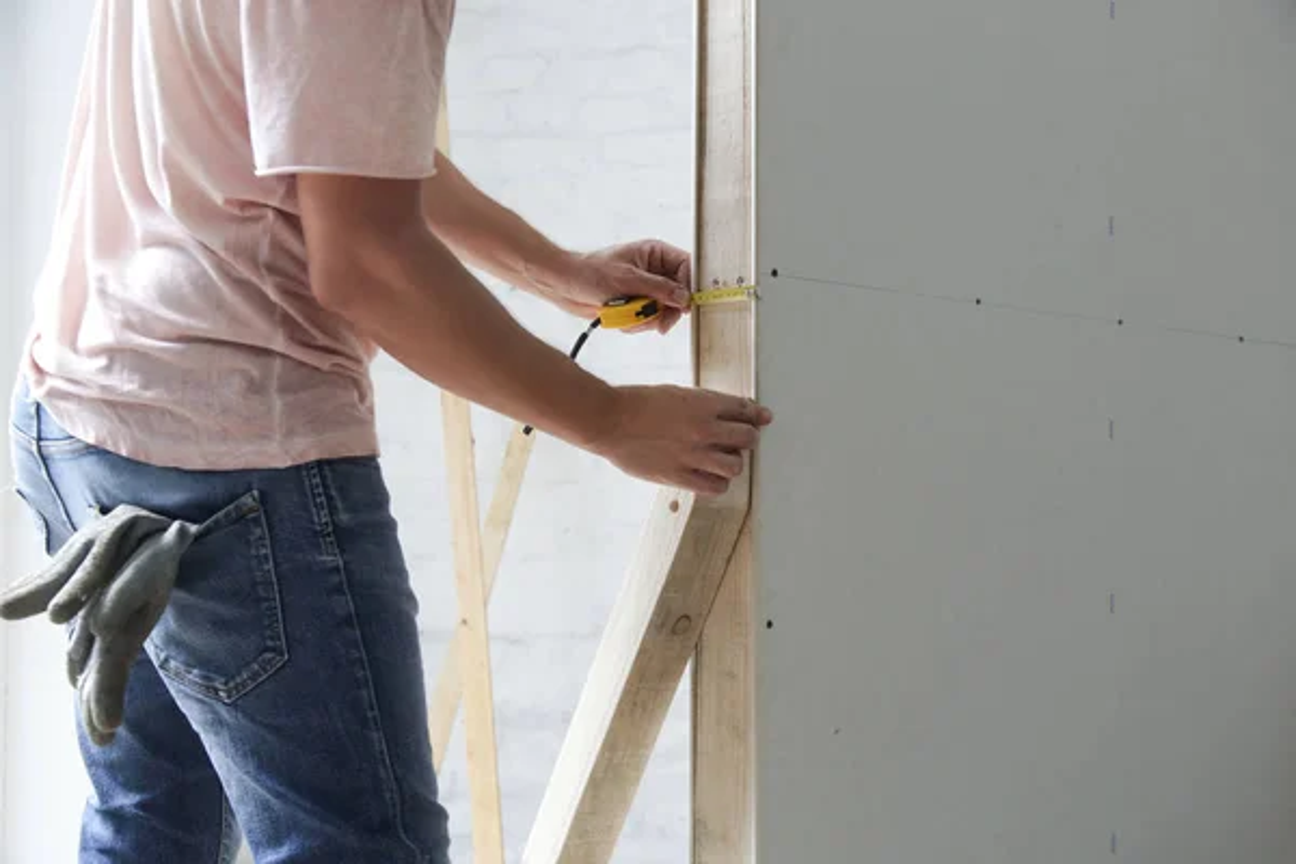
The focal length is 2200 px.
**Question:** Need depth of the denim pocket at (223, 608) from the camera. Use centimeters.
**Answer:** 169.8 cm

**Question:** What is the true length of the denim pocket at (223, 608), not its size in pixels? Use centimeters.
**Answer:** 16.0 cm

